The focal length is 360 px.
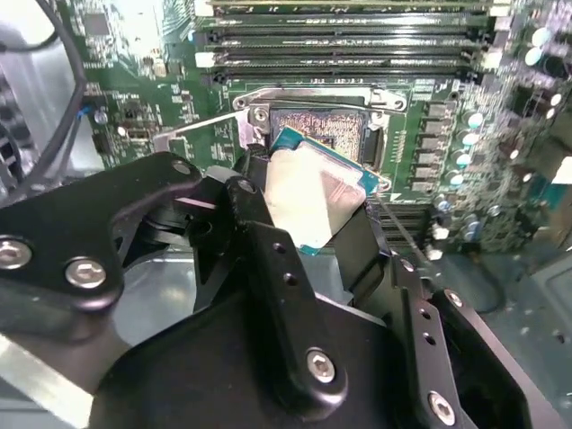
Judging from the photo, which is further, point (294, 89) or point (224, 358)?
point (294, 89)

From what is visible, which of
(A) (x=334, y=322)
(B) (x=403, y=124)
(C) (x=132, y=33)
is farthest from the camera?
(B) (x=403, y=124)

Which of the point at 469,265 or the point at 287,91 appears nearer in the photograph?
the point at 287,91

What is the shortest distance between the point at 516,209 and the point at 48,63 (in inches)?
12.79

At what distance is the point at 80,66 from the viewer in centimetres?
19.1

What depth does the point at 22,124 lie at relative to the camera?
23.5cm

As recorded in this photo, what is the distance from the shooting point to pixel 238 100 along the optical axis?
0.21 meters

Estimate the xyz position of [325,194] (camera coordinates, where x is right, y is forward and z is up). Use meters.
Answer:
(0.016, 0.143, 0.008)

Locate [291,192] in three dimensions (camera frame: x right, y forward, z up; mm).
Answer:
(2, 140, 9)

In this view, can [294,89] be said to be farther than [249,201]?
Yes

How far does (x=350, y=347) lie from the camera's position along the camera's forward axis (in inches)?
3.12

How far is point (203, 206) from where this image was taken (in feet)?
0.34

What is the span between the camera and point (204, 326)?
6.6 cm

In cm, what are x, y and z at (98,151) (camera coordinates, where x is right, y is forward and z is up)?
(-12.1, 22.8, 4.1)

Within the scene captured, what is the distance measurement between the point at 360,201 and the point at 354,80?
0.304 ft

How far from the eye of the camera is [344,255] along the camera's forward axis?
0.473 ft

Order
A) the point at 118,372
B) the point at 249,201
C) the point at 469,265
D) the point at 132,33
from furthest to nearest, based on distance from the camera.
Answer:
the point at 469,265 > the point at 132,33 > the point at 249,201 > the point at 118,372

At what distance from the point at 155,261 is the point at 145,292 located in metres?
0.03

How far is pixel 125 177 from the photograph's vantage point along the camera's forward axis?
87mm

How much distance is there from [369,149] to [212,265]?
0.15 metres

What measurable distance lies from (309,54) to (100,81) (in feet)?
0.40

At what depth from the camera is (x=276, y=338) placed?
0.06 m

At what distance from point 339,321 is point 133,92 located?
0.622ft
